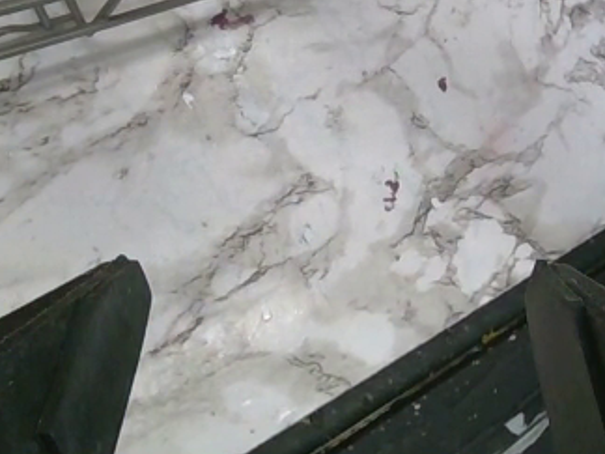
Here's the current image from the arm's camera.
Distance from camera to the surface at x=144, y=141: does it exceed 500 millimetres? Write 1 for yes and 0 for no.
0
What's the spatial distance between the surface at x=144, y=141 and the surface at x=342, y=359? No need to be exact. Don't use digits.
one hundred fifty-seven millimetres
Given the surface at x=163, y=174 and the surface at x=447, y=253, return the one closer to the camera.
the surface at x=163, y=174
